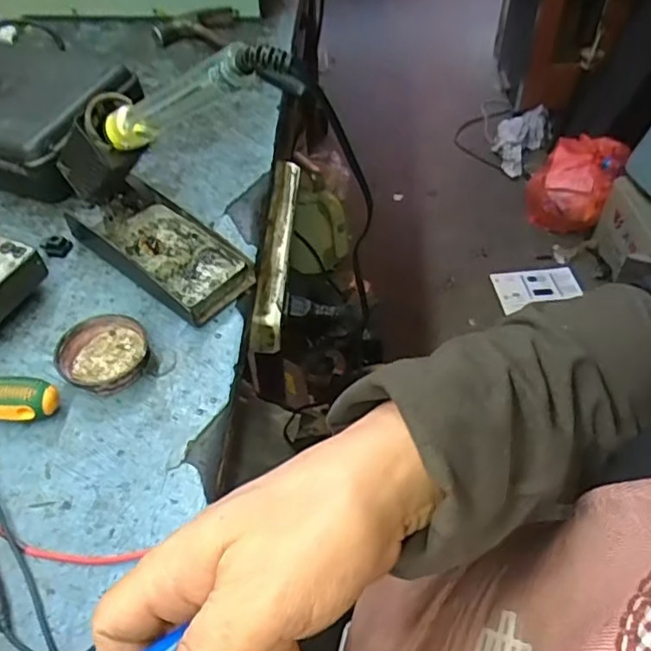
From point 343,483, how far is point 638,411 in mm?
187

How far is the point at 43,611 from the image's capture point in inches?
13.12

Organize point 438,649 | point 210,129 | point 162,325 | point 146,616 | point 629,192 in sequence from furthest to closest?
1. point 629,192
2. point 210,129
3. point 162,325
4. point 438,649
5. point 146,616

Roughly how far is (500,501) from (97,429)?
272 millimetres

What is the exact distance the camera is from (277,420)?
3.326 ft

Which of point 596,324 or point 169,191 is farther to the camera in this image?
point 169,191

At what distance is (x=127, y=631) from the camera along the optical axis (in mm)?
235

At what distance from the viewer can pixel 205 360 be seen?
1.444 ft

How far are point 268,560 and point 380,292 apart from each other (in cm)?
143.2

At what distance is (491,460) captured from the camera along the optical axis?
0.264 m

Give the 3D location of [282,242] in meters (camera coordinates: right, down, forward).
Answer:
(-0.040, -0.078, 0.560)

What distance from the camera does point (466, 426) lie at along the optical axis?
0.256 meters

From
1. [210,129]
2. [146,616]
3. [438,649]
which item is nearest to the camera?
[146,616]

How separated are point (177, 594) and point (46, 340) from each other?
29.0cm

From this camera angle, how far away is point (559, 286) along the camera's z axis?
1617 millimetres

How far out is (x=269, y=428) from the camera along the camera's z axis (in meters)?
1.001

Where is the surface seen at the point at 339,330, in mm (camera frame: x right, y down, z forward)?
(35, 12, 1444)

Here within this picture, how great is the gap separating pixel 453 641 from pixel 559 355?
16.3 cm

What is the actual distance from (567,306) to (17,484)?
1.185 ft

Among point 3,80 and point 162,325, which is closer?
point 162,325

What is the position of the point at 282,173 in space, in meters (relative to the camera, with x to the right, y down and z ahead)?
(-0.044, -0.158, 0.619)

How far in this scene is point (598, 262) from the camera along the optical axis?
1639 millimetres

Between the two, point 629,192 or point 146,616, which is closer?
point 146,616
